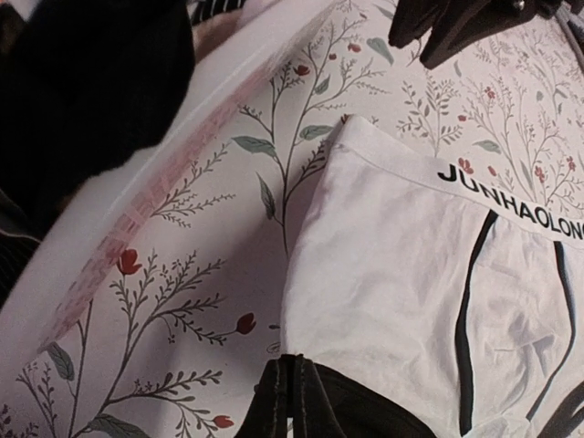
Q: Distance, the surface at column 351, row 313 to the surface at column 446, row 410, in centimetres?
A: Straight line: 9.3 centimeters.
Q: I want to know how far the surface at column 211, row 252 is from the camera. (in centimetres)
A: It's 16.5 centimeters away.
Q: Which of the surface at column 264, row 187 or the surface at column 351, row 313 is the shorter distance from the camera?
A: The surface at column 351, row 313 is nearer the lens.
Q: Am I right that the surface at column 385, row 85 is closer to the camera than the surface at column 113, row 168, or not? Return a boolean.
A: False
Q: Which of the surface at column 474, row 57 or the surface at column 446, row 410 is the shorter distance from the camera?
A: Looks like the surface at column 446, row 410.
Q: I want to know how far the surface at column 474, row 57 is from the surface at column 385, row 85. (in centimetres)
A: Around 13.3 centimeters.
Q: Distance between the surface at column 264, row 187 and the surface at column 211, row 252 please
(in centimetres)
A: Roughly 4.8 centimeters.
